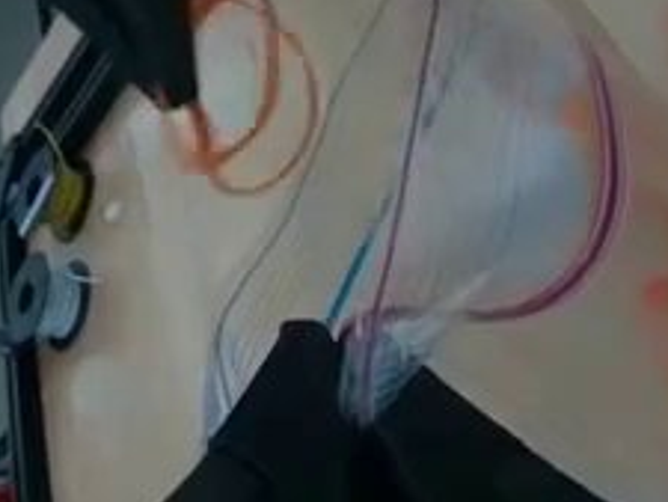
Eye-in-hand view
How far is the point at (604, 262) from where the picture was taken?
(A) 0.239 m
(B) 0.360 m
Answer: B
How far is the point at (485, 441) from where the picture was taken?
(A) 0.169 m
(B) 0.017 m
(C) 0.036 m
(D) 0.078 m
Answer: D
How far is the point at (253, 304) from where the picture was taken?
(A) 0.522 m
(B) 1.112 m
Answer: A
